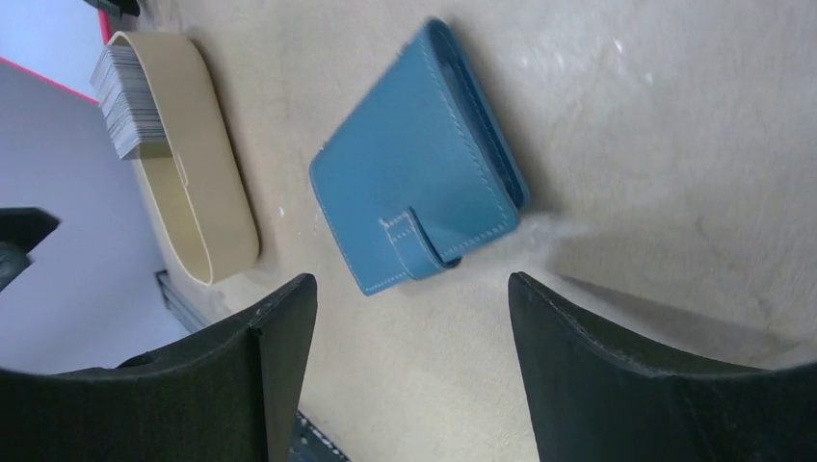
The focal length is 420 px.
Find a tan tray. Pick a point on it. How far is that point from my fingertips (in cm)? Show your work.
Where the fingertips would meet: at (411, 280), depth ≈ 15.0 cm
Tan tray: at (188, 164), depth ≈ 28.2 cm
Forward = object depth - fingertip depth = 28.2 - 15.0 = 13.2 cm
Right of the fingertips ≈ -15.3 cm
Down from the fingertips ≈ -6.5 cm
Straight-line distance = √(forward² + right² + down²) = √(13.2² + (-15.3)² + (-6.5)²) = 21.2 cm
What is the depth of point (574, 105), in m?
0.129
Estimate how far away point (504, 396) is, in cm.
19.6
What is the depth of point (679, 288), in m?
0.125
